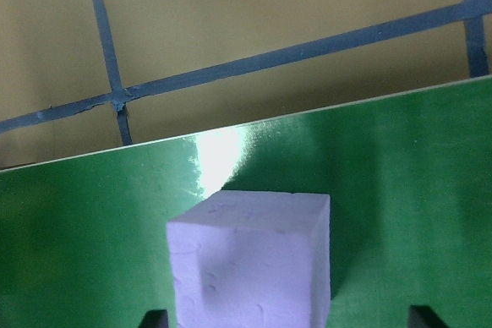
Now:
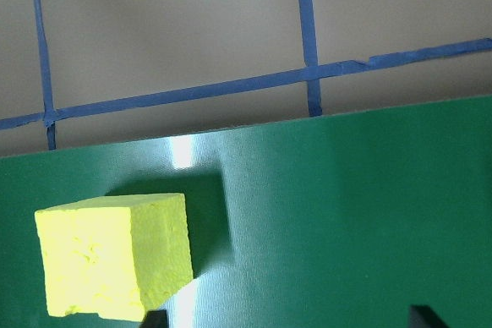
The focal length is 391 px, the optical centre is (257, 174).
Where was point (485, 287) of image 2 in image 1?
out of view
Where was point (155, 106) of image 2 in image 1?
[254, 72]
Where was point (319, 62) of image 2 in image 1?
out of view
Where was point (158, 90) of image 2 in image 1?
[257, 51]
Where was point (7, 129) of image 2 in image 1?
[67, 118]
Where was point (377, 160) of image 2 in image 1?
out of view
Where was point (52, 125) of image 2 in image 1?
[123, 107]
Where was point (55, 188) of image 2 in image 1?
[161, 188]
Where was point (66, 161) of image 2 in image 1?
[174, 154]
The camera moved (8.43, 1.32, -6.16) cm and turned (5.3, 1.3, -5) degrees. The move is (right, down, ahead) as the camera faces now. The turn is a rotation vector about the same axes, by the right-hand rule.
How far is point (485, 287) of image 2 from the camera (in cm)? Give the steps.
In image 1: out of view, so can't triangulate
Depth by eye ≈ 20.9 cm
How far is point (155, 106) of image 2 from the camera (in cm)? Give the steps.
In image 1: (254, 72)
Lens distortion: small
With the camera's turn undone = (254, 72) rotated by (-5.3, -1.3, 5) degrees = (252, 110)
Parallax in x = 252 - 155 = 97 px
Pixels from centre = 252 - 257 = -5 px
Depth = (focal length · move right - pixels from centre · move ahead) / parallax = (391 · 8.43 - (-5) · (-6.16)) / 97 = (3296.13 - 30.8) / 97 = 3265.33 / 97 = 33.7 cm
